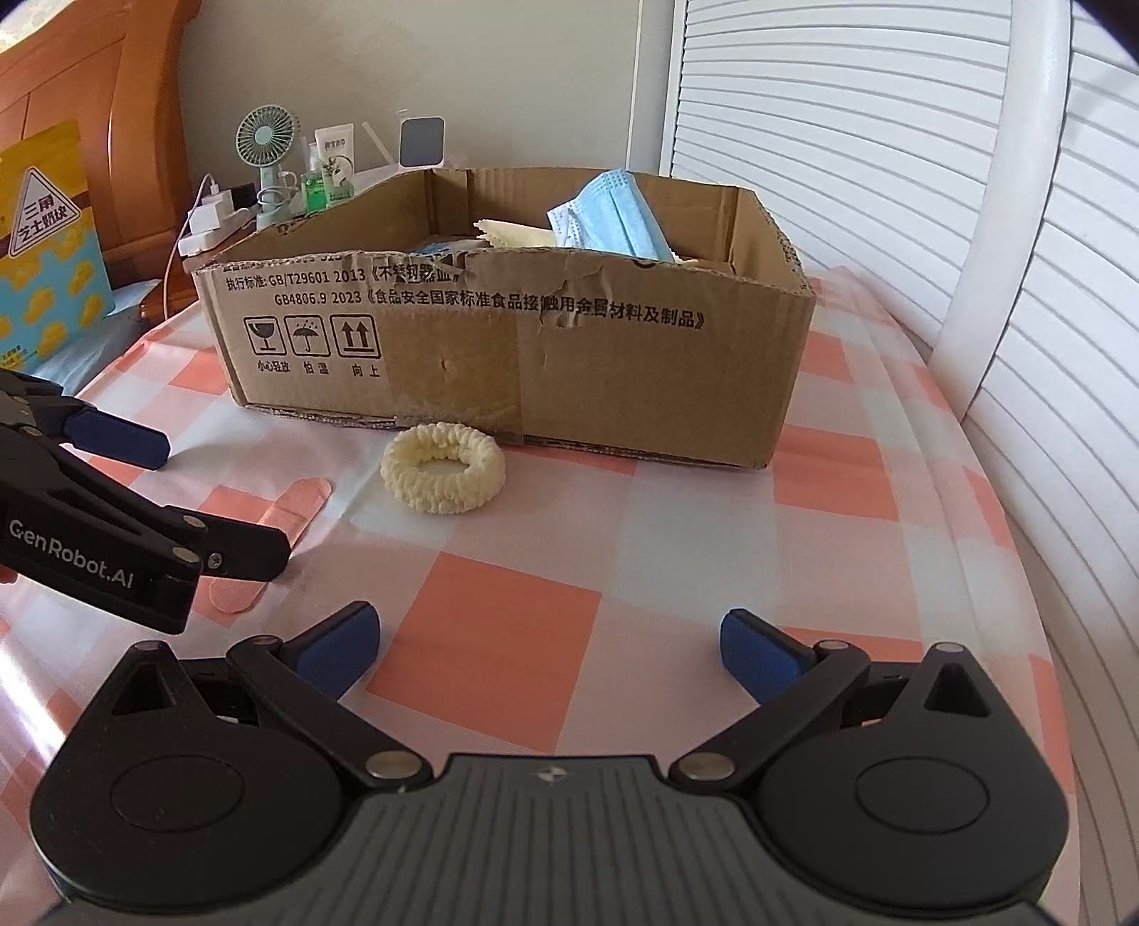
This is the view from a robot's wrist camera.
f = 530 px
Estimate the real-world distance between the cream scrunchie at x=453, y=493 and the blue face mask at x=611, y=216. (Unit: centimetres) My estimate is 14.8cm.
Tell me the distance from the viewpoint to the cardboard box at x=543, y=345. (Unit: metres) It's roughly 0.181m from the lens.
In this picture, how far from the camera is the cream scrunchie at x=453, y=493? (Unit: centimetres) Looks like 18.5cm.
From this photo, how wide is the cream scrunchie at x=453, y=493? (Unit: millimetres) My estimate is 47mm.
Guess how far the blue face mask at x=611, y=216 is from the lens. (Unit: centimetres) I'd estimate 22.5cm.
